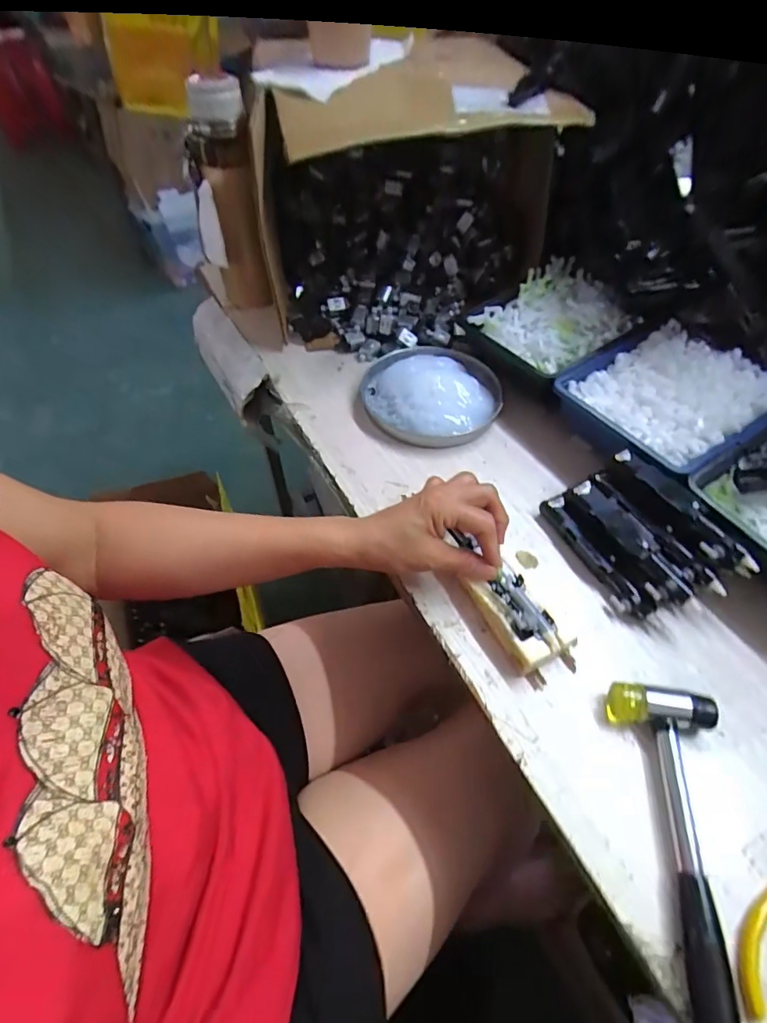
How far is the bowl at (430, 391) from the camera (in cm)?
52.1
